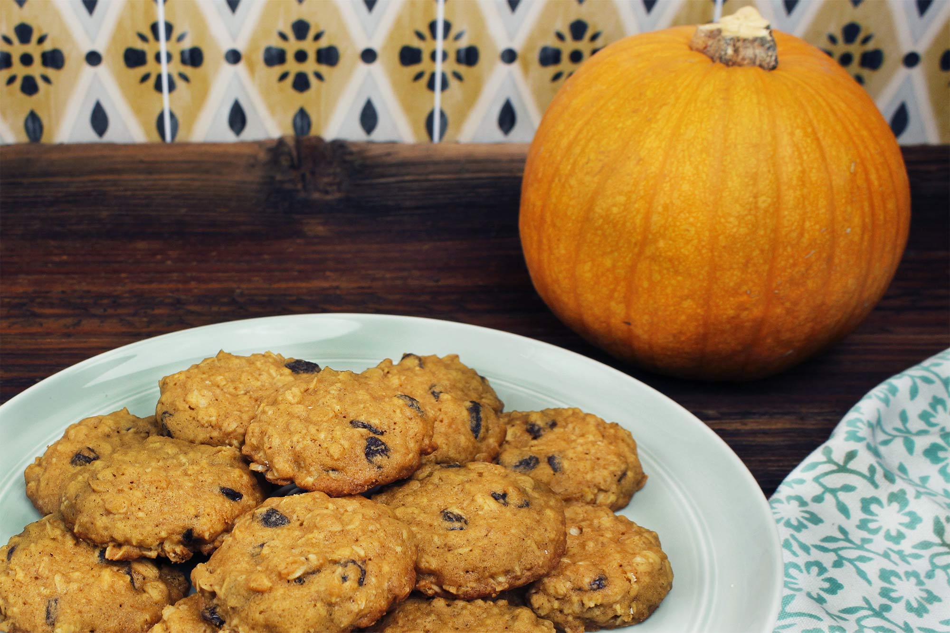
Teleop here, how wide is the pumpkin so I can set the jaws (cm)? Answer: 16.2 centimetres.
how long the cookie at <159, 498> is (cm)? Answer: 6.9 centimetres.
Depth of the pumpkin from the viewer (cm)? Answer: 57.9 centimetres.
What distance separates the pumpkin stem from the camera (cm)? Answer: 59.5 centimetres.
